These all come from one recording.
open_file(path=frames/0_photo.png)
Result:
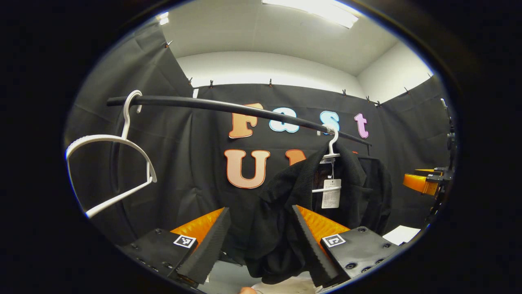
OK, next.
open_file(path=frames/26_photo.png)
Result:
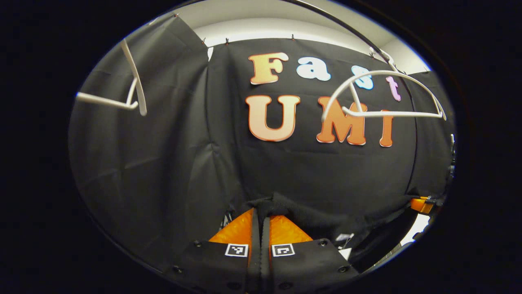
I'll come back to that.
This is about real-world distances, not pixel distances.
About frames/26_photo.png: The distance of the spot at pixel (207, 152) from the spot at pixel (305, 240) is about 83.3cm.
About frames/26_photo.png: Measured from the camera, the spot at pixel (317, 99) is 67.8cm away.
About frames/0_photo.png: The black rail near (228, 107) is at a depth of 19.2cm.
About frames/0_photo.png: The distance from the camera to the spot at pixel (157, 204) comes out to 50.7cm.
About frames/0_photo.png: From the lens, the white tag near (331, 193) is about 28.3cm away.
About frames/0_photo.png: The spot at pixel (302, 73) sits 148.7cm from the camera.
